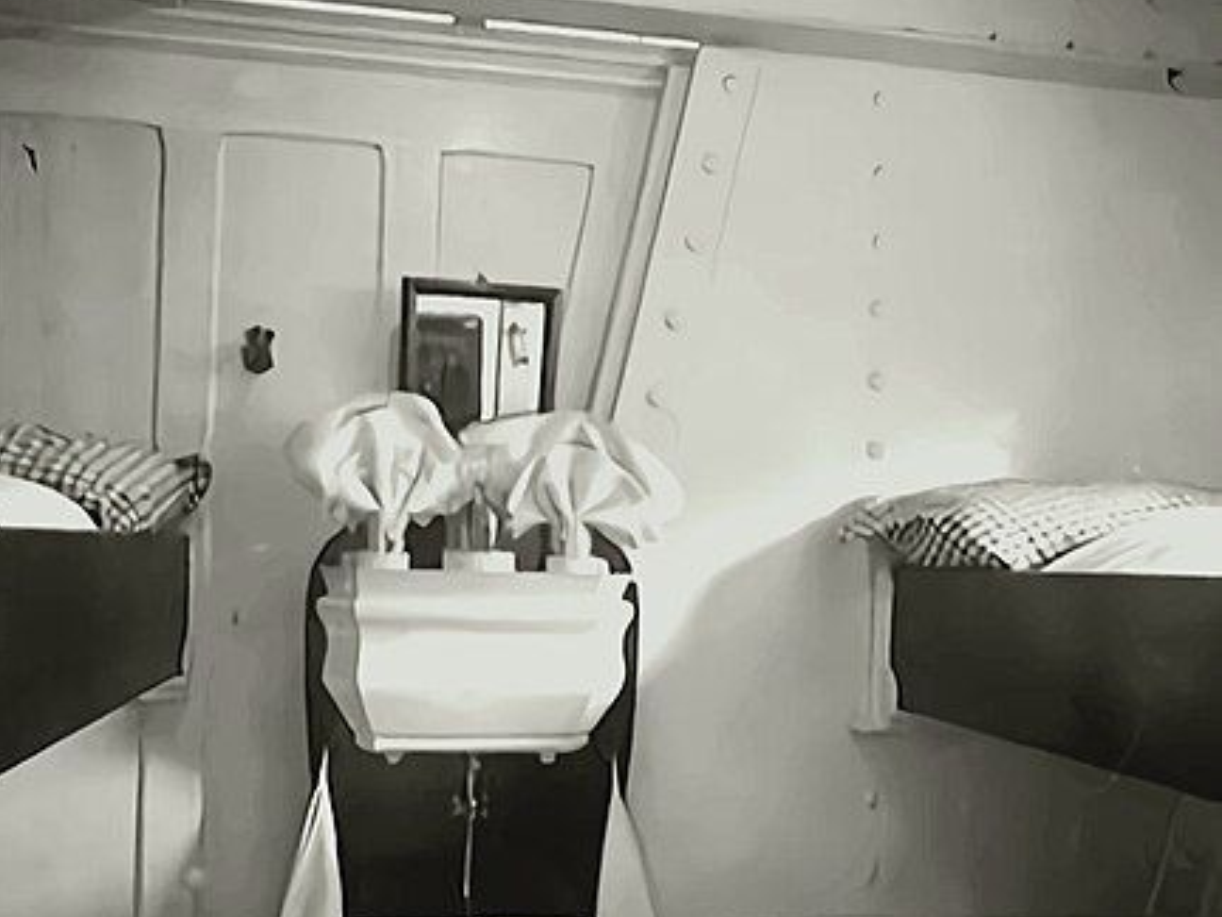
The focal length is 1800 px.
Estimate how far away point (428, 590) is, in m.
2.342
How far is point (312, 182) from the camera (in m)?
2.374
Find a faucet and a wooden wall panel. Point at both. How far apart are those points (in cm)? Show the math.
Faucet: pixel (468, 853), depth ≈ 242.9 cm
Wooden wall panel: pixel (74, 273), depth ≈ 229.0 cm
Gap across the image ≈ 90.1 cm
Depth gap = 242.9 - 229.0 = 13.9 cm
Total distance = √(gap across the image² + depth gap²) = √(90.1² + 13.9²) = 91.2 cm
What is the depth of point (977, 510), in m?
2.377
